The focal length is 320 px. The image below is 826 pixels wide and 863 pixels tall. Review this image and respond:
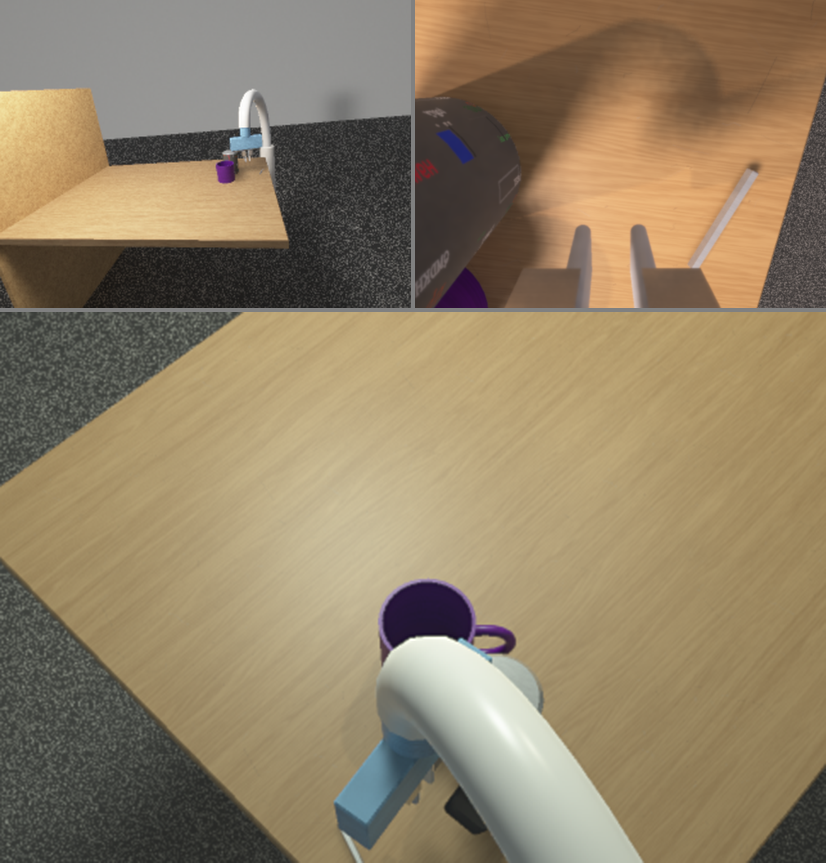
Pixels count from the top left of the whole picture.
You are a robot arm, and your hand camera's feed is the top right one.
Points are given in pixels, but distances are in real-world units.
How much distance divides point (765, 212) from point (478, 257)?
16.7 cm

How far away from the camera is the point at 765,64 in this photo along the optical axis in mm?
166

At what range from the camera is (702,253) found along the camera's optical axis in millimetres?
179

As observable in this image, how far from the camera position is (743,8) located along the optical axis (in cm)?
16.0

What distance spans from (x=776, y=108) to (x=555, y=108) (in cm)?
11.5

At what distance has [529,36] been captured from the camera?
0.156m

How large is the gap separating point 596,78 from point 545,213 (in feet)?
0.258

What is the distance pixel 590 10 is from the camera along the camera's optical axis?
0.156m

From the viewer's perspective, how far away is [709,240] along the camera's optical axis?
177 mm

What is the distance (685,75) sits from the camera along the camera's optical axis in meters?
0.165

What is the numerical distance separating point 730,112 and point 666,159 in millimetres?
41

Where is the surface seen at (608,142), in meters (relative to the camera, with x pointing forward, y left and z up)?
(0.169, 0.006, 0.006)

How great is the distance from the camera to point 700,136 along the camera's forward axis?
0.563 feet

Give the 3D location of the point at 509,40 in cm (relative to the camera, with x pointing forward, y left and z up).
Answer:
(15.6, 5.5, 5.5)

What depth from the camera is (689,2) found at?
0.518 ft

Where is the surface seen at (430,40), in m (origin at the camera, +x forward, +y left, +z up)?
(0.154, 0.093, 0.056)

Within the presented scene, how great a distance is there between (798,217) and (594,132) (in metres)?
0.871

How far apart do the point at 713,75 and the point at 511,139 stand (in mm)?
108
